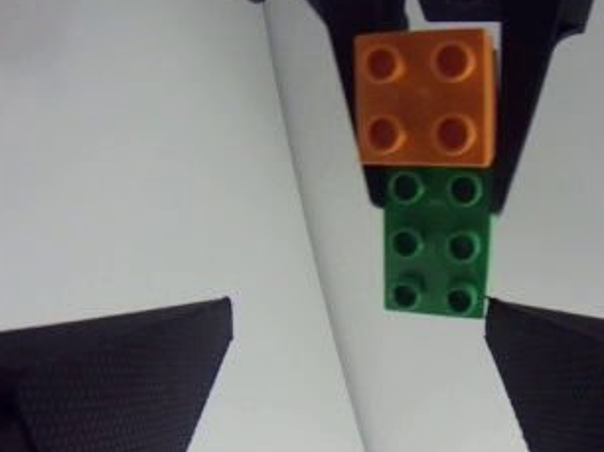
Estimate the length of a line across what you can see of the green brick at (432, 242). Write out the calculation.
Physical size ≈ 3.0 cm
Opposite edges: (385, 239), (490, 246)
Apparent size = √((490 − 385)² + (246 − 239)²) = 105 px
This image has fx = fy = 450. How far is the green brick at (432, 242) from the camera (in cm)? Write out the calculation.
Depth = focal length × physical size / apparent size = 450 × 3.0 / 105 = 12.9 cm
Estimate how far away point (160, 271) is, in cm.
31.1
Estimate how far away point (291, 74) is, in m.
0.77
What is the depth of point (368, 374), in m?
0.67
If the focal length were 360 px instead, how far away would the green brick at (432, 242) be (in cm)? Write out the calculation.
Depth = focal length × physical size / apparent size = 360 × 3.0 / 105 = 10.3 cm
